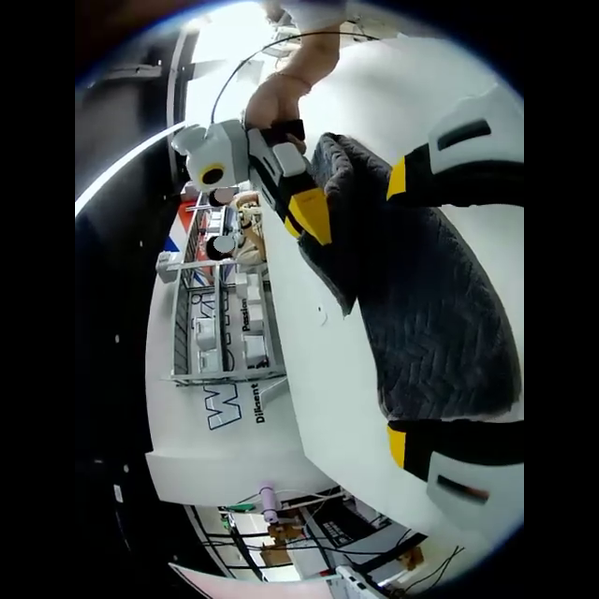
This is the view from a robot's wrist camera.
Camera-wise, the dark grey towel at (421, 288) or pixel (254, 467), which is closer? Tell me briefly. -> The dark grey towel at (421, 288) is nearer.
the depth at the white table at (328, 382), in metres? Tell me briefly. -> Estimated at 0.45 metres.
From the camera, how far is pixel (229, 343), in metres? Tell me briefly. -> Maybe 2.91 metres.
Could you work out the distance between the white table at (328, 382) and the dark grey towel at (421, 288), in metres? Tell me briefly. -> Estimated: 0.35 metres.
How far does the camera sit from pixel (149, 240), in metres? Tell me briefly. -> I'd say 3.02 metres.
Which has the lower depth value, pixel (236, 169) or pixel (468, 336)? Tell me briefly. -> That would be pixel (468, 336).
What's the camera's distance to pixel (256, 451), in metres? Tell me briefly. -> Pixel (256, 451) sits about 2.04 metres away.
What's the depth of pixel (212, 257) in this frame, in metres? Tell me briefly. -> Around 1.95 metres.
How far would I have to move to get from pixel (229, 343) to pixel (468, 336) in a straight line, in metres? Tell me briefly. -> roughly 3.12 metres
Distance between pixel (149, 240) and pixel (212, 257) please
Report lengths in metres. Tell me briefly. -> My estimate is 2.54 metres.
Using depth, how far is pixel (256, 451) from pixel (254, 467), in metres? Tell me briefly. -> It's about 0.24 metres.
